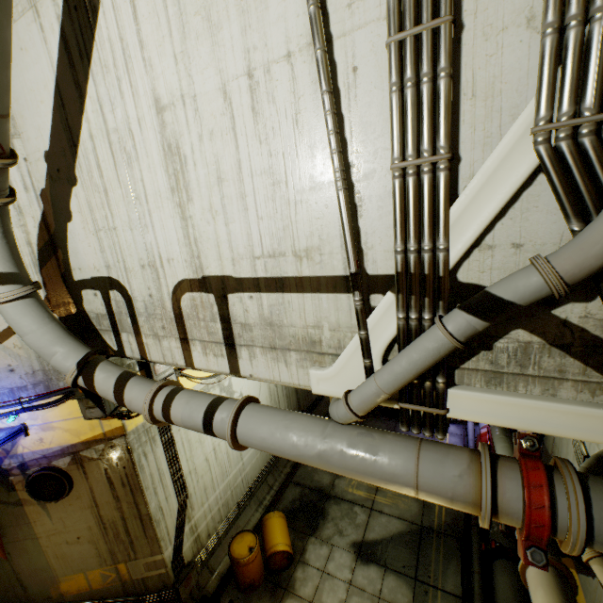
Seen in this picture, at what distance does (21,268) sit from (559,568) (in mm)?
8574

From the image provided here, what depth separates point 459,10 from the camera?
2066 mm

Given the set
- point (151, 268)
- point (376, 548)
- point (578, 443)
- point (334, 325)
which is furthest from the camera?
point (376, 548)

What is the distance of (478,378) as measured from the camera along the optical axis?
2689 millimetres

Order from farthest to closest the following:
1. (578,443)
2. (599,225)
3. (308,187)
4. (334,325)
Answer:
(578,443), (334,325), (308,187), (599,225)

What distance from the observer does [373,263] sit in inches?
111

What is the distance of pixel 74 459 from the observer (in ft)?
20.2

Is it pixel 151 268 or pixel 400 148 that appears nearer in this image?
pixel 400 148

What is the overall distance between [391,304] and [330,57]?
2.14 meters

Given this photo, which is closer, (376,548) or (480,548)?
(480,548)

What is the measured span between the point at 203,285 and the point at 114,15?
311 cm

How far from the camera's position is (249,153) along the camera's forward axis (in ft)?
10.1

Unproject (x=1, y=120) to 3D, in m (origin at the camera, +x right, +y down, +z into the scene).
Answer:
(-3.22, -1.95, 3.23)

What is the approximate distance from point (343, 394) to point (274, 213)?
1981 mm

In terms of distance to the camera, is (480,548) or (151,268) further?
(480,548)

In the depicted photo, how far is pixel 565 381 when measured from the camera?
7.87 feet

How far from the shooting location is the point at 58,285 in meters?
5.32

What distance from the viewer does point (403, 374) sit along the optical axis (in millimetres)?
2584

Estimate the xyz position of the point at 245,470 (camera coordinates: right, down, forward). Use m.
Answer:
(-1.81, 5.47, 9.75)

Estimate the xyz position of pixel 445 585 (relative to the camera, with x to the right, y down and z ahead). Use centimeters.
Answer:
(359, 711, 754)

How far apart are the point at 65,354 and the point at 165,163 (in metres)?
3.17

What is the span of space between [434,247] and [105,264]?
4709 millimetres

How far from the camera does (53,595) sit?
6.88 meters
